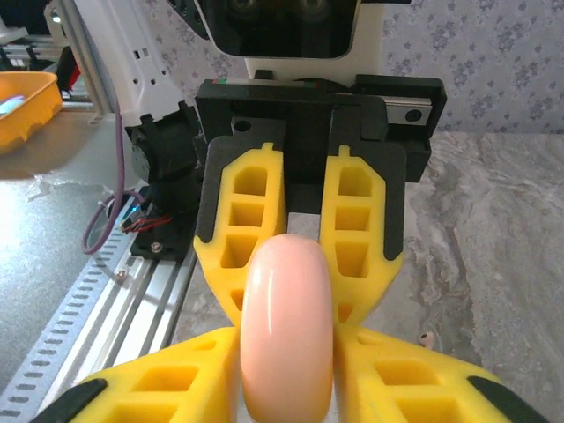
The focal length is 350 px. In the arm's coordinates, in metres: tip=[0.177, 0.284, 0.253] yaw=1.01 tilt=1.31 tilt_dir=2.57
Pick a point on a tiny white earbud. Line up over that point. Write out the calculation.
Tiny white earbud: at (428, 337)
Going straight down, the gripper lands at: (287, 342)
Gap right in the picture ~ 0.151 m
Gap up in the picture ~ 0.129 m
Picture right, in the arm's axes = (cos(yaw), sin(yaw)) = (cos(1.01), sin(1.01)) = (0.532, 0.847)
Picture up, in the arm's axes = (-sin(yaw), cos(yaw)) = (-0.847, 0.532)
Move = gap right * picture right + gap up * picture up = 0.151 * (0.532, 0.847) + 0.129 * (-0.847, 0.532) = (-0.029, 0.197) m
Target = tip + move = (0.177, 0.284) + (-0.029, 0.197) = (0.148, 0.481) m
Length of the move = sqrt((-0.029)**2 + 0.197**2) = 0.199 m
Lined up to begin with (within 0.02 m)? 0.199 >= 0.02, so no
